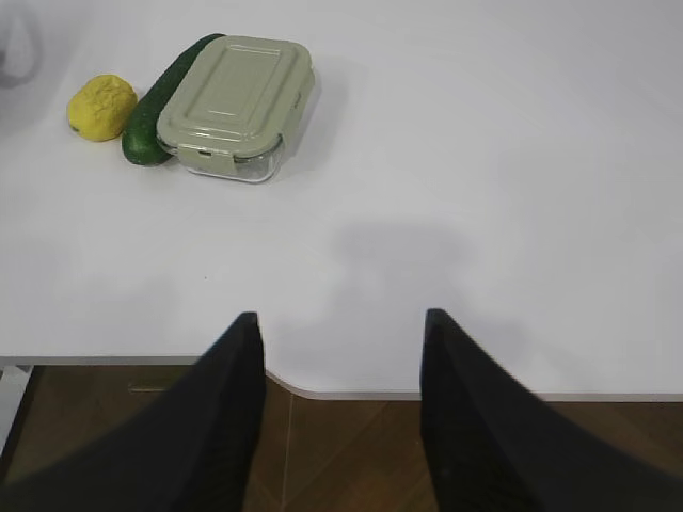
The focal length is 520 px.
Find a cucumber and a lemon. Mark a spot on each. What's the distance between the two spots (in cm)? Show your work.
Cucumber: pixel (141, 146), depth ≈ 44.2 cm
Lemon: pixel (100, 107), depth ≈ 46.4 cm
Gap across the image ≈ 5.8 cm
Depth gap = 46.4 − 44.2 = 2.2 cm
Straight-line distance = √(gap across the image² + depth gap²) = √(5.8² + 2.2²) = 6.2 cm
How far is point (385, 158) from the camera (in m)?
0.461
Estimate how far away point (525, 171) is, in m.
0.446
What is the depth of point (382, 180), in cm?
44.7
